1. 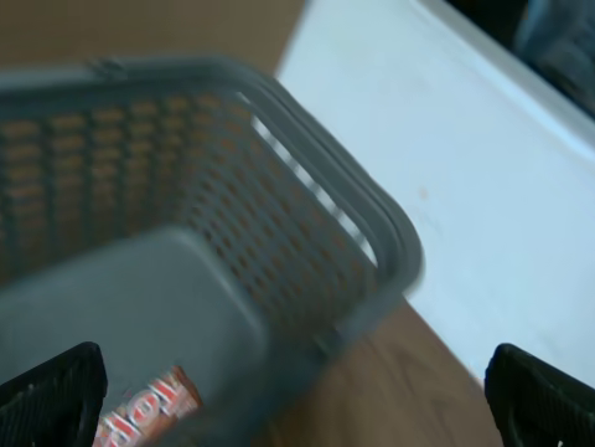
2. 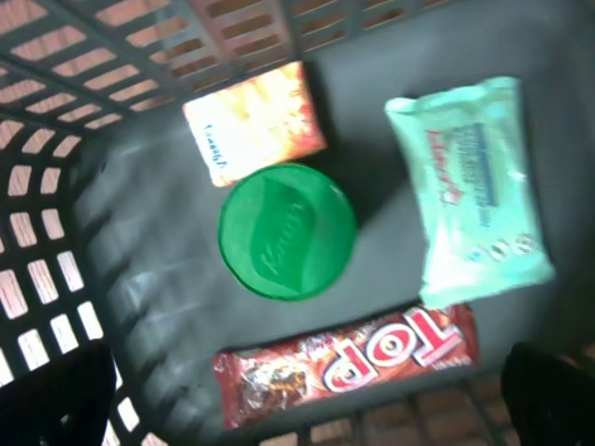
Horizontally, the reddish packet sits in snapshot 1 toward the left.
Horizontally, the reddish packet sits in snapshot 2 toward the right.
